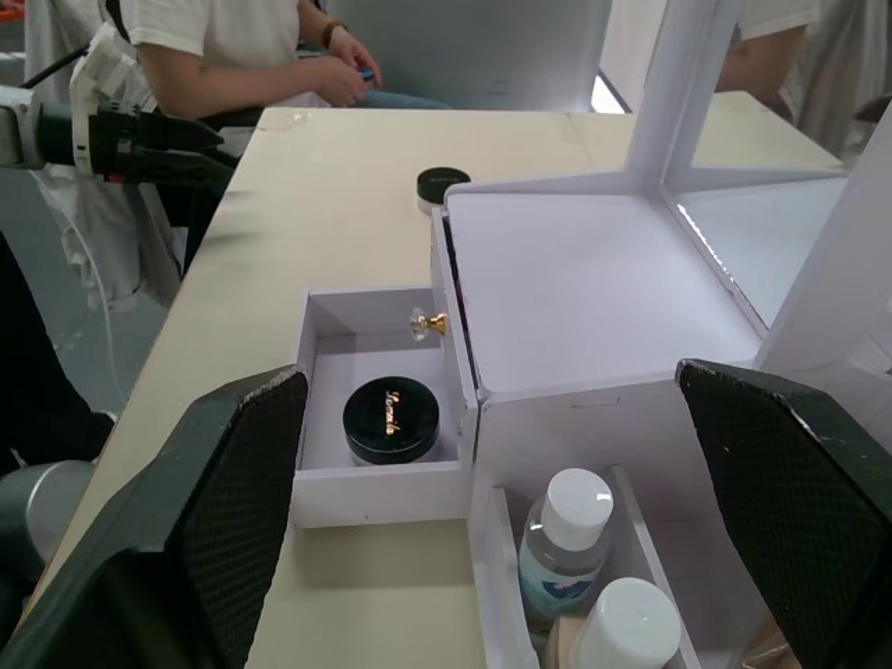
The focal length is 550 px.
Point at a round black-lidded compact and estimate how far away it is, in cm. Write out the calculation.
Position in the image: (392, 417)
Edges: (343, 420), (438, 420)
Size in pixels = 438 - 343 = 95 px
Real size ≈ 5.1 cm
Distance from the camera = focal length · real size / size in pixels = 550 · 5.1 / 95 = 29.5 cm
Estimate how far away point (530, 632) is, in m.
0.229
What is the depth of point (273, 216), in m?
0.515
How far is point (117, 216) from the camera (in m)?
1.060
